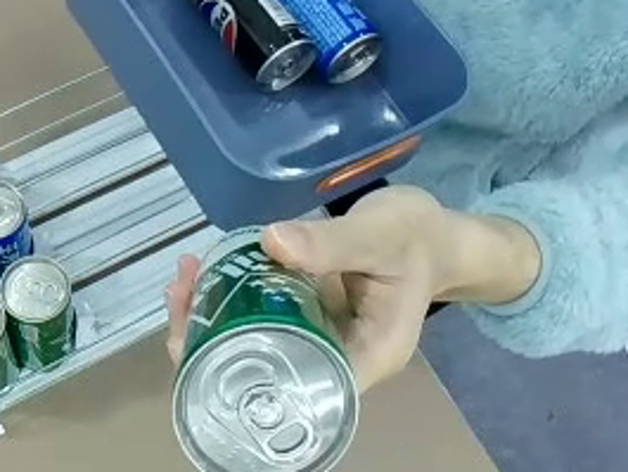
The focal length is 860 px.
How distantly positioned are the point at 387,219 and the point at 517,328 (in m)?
0.12

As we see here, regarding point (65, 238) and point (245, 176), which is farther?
point (65, 238)

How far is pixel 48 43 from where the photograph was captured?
84.0cm

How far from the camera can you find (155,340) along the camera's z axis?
72.9cm

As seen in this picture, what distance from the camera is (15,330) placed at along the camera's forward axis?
1.971ft

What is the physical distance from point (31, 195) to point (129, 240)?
4.00 inches

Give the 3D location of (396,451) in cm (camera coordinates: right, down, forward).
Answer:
(7.7, 18.9, 73.9)

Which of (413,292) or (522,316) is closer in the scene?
(413,292)

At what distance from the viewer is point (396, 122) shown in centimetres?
63.9

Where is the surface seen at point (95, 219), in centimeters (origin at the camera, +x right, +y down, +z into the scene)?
(-19.9, -1.6, 76.2)

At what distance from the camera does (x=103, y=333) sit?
71.6 cm

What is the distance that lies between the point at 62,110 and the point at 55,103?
1.2 centimetres

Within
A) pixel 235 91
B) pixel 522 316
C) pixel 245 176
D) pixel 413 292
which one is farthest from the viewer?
pixel 235 91

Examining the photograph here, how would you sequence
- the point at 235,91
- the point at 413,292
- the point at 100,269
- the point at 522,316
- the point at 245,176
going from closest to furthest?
the point at 413,292
the point at 522,316
the point at 245,176
the point at 235,91
the point at 100,269

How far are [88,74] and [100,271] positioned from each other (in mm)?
221

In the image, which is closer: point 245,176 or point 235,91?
point 245,176

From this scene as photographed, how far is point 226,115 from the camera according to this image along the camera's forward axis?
602 millimetres

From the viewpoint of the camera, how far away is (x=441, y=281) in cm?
39.8

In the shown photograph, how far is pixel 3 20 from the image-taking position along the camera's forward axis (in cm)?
84.2

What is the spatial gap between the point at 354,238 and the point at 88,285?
43.5 cm

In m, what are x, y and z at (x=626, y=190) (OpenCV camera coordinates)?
(0.193, -0.030, 0.500)

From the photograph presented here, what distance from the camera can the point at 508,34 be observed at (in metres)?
0.64

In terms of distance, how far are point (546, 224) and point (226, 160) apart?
0.19 meters
